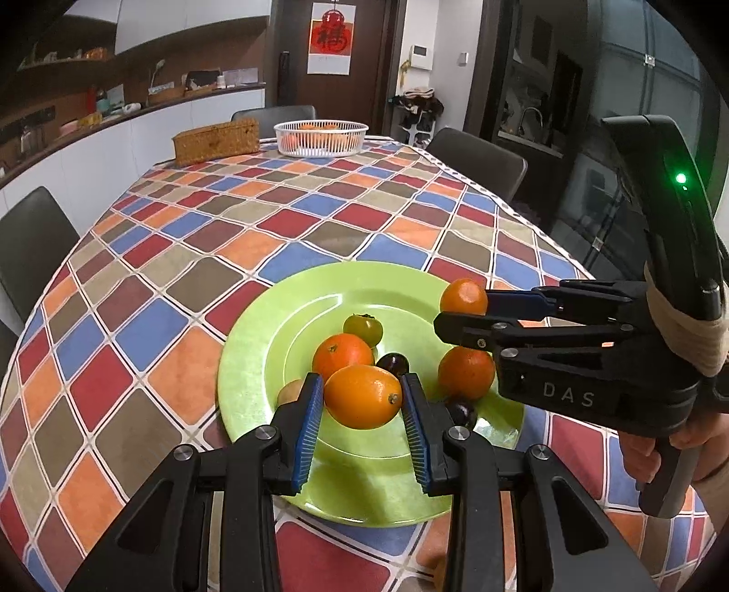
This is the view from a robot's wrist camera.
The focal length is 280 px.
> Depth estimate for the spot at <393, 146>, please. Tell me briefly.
Looks like 80.0 centimetres.
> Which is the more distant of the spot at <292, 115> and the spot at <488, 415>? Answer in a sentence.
The spot at <292, 115> is the farther one.
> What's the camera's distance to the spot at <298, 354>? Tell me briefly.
Somewhere near 20.1 centimetres.
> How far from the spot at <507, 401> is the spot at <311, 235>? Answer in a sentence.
That's roughly 28.1 centimetres.
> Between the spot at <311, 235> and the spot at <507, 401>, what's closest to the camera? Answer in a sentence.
I'd say the spot at <507, 401>.
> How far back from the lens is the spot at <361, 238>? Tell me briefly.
Maybe 33.8 centimetres.
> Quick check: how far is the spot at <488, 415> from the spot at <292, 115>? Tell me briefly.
Close to 120.8 centimetres.
